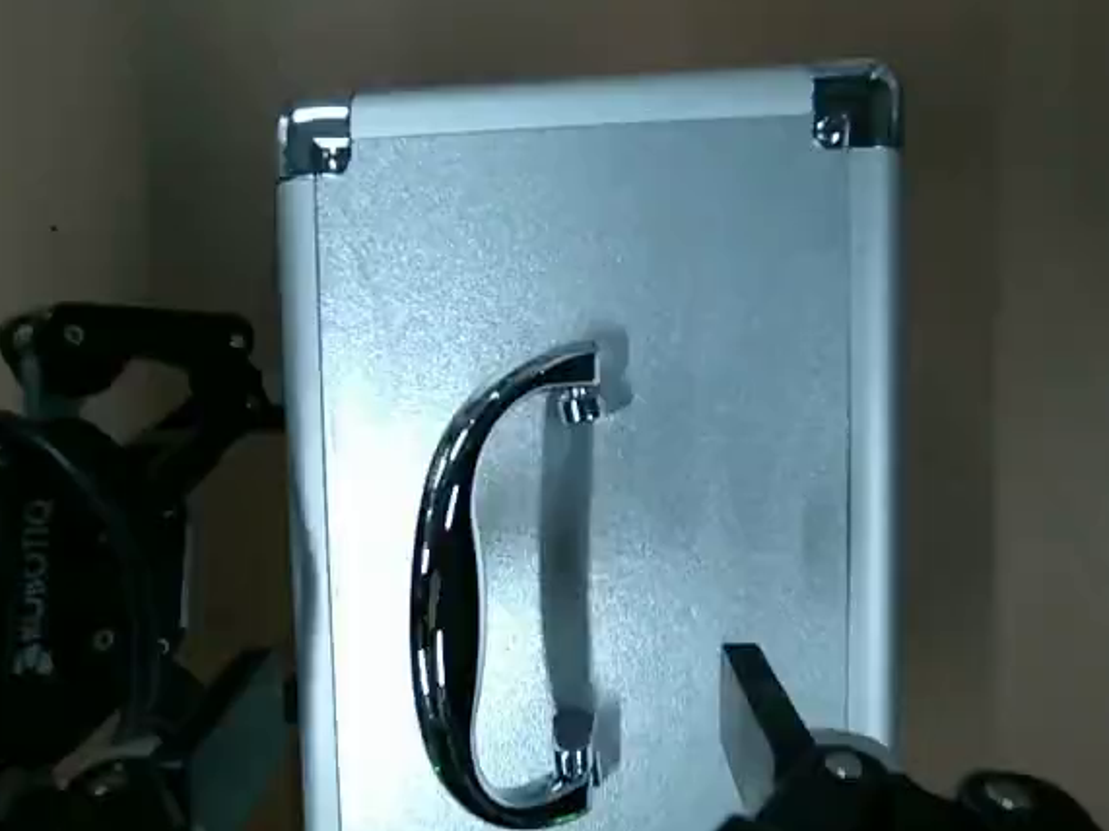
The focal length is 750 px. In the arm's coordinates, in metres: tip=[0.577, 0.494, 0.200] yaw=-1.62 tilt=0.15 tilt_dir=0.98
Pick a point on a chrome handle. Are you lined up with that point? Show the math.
Chrome handle: at (449, 633)
Going straight down, the gripper lands at: (535, 595)
Error right in the picture ≈ -0.013 m
Error up in the picture ≈ 0.002 m
Picture right, in the arm's axes = (cos(yaw), sin(yaw)) = (cos(-1.62), sin(-1.62)) = (-0.049, -0.999)
Picture up, in the arm's axes = (-sin(yaw), cos(yaw)) = (0.999, -0.049)
Move = error right · picture right + error up · picture up = -0.013 · (-0.049, -0.999) + 0.002 · (0.999, -0.049) = (0.003, 0.013) m
Goal = tip + move = (0.577, 0.494) + (0.003, 0.013) = (0.580, 0.507) m
Distance to move = √(0.003² + 0.013²) = 0.013 m
Lined up (within 0.02 m)? 0.013 < 0.02, so yes
